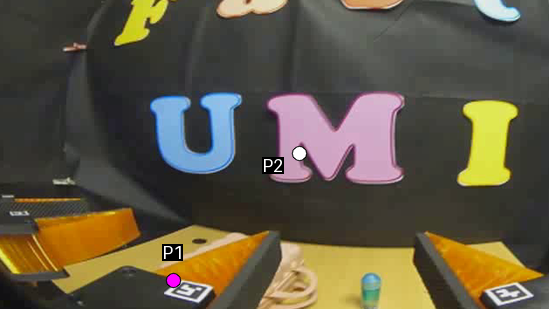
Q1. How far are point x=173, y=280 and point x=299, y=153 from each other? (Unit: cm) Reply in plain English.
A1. ~62.9 cm

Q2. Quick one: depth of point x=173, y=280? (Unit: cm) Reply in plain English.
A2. Close to 8.3 cm.

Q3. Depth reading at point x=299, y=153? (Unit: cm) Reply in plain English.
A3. Its depth is about 70.0 cm.

